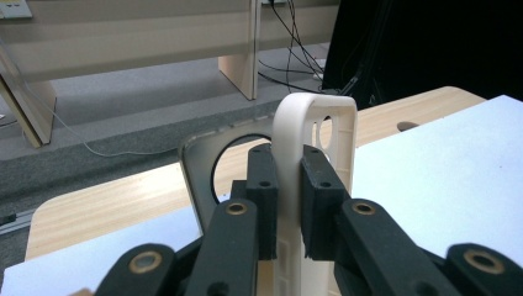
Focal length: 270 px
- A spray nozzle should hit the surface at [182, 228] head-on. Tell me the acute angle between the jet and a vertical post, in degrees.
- around 4°
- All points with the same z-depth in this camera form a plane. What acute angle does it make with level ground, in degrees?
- around 55°
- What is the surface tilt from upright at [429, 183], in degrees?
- around 85°
